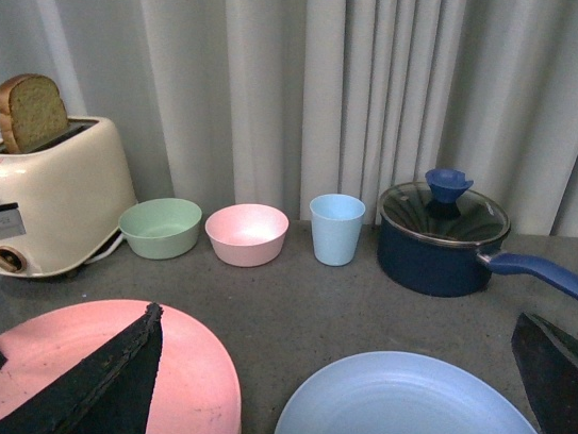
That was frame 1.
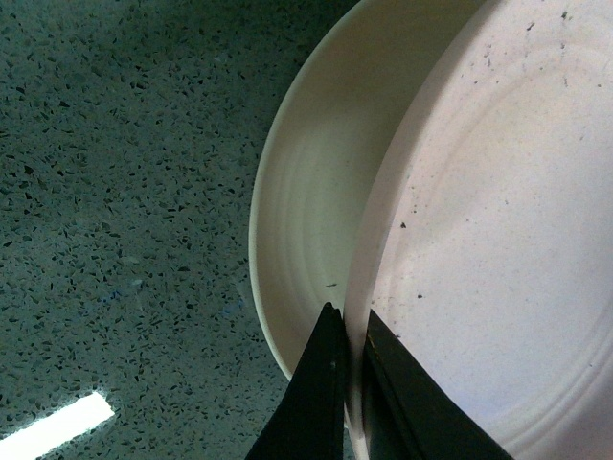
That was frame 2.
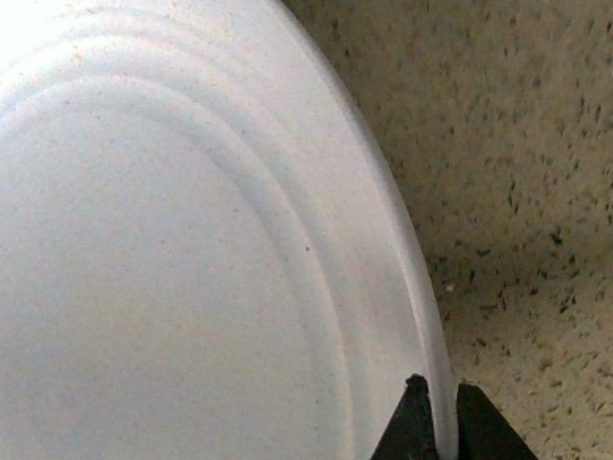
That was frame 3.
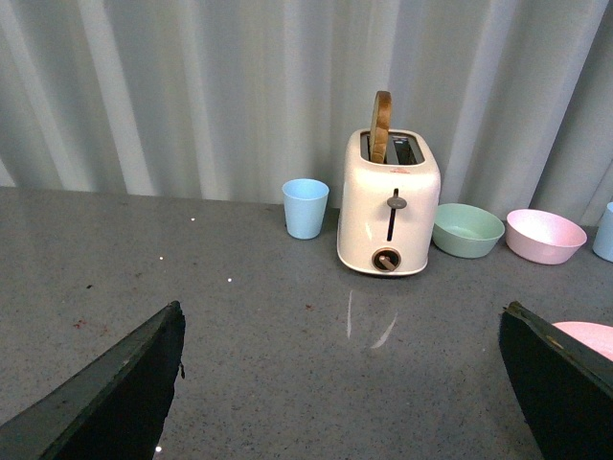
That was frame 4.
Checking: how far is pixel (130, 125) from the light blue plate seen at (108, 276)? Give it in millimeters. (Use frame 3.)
About 37 millimeters
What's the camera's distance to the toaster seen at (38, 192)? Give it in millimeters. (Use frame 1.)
About 500 millimeters
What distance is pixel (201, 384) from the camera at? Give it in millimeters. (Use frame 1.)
About 386 millimeters
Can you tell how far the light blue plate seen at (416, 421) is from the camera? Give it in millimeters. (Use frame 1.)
About 370 millimeters
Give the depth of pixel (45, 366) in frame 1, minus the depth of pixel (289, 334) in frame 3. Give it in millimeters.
264 millimeters
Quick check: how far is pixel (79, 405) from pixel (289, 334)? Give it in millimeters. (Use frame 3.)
About 64 millimeters
